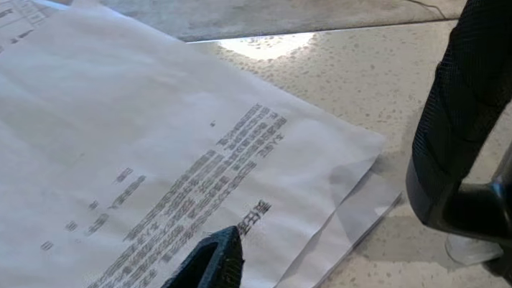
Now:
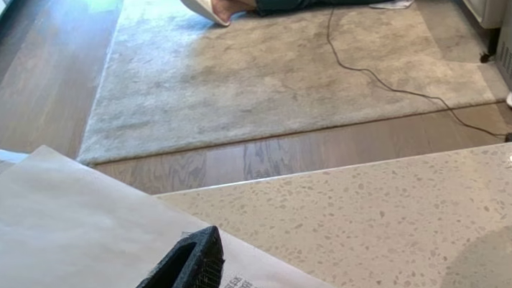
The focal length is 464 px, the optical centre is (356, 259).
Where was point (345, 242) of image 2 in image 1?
[342, 85]
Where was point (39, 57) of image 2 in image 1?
out of view
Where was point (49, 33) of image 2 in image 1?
out of view
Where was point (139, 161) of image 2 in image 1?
hidden
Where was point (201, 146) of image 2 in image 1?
hidden
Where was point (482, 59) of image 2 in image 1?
out of view
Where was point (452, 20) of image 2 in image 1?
out of view
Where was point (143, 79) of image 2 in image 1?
out of view
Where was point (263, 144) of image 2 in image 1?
hidden
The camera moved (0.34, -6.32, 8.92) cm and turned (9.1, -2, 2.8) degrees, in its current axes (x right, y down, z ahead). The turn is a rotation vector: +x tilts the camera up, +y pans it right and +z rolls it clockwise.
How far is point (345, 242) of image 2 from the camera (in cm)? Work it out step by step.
Match in image 1: (342, 85)
Lens distortion: small
Corrected for the turn = (342, 85) rotated by (-9.1, 2, -2.8) degrees = (352, 165)
Disparity in y = 165 - 242 = -77 px
Pixels from centre = 165 - 259 = -94 px
Depth = (focal length * move down - pixels from centre * move ahead) / disparity = (464 * (-6.32) - (-94) * 8.92) / (-77) = (-2932.48 - (-838.48)) / (-77) = -2094 / (-77) = 27.2 cm
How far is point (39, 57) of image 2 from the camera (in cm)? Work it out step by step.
Match in image 1: out of view, so can't triangulate
Depth ≈ 205.0 cm
